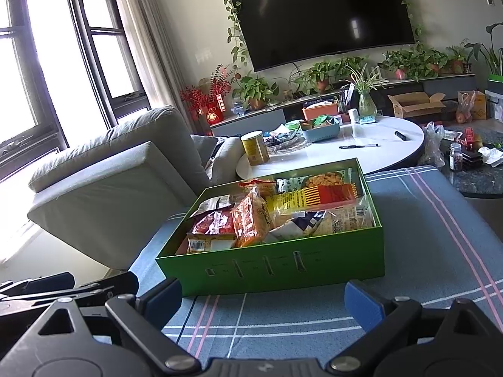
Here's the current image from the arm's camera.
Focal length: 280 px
1. the orange pack near 251,220 how wide
No need to be exact.
5cm
2. Find the distance between the dark round table near 499,175 and the camera. No need to be exact.
64cm
3. Between the green box near 279,266 and the dark round table near 499,175, what's the distance? No need to be exact.
82cm
4. How far off is the yellow-and-red pack near 313,194 from whoever took this picture? No need to be exact.
37cm
5. Length of the straight line joining the orange pack near 251,220 and the yellow-and-red pack near 313,194? No need to be exact.
10cm
